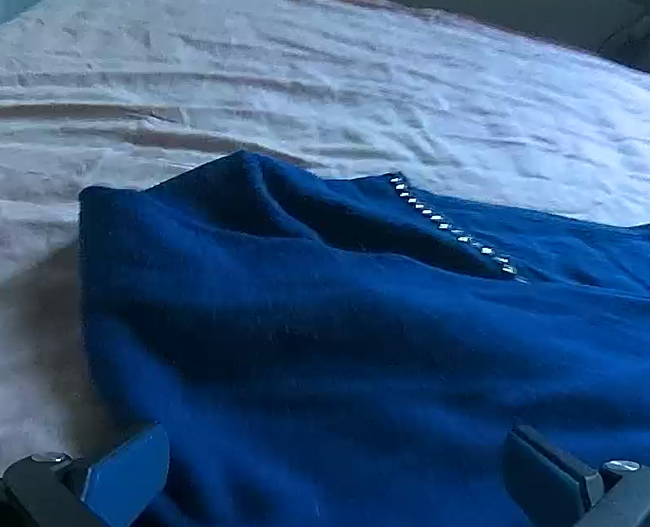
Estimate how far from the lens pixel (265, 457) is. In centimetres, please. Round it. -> 18
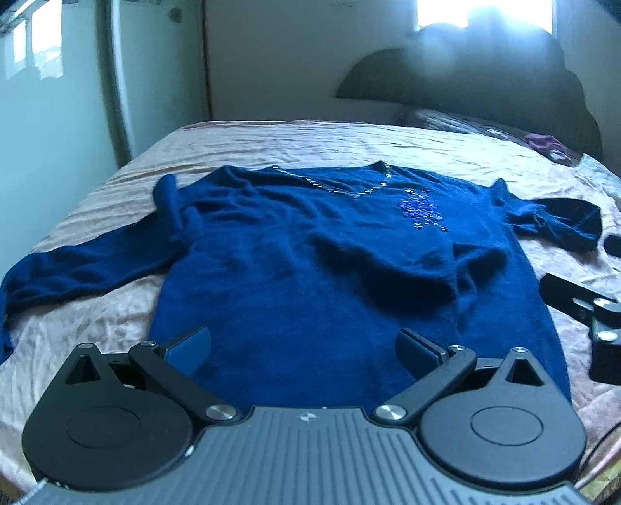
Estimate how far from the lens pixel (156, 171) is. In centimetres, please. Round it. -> 47
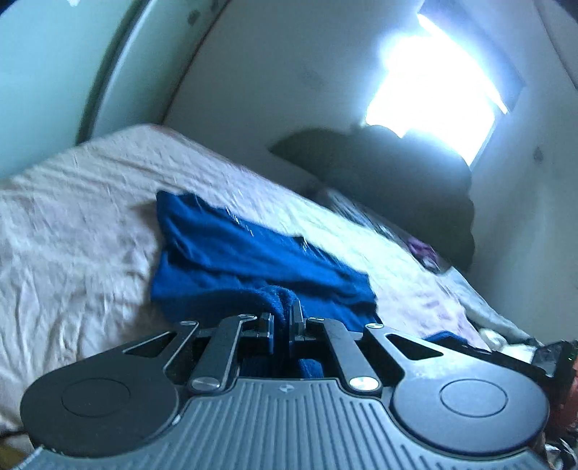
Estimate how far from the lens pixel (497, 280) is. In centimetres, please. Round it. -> 190
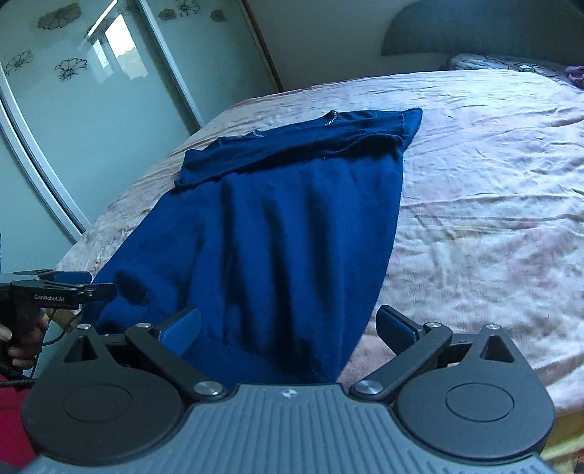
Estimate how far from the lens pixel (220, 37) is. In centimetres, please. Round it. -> 117
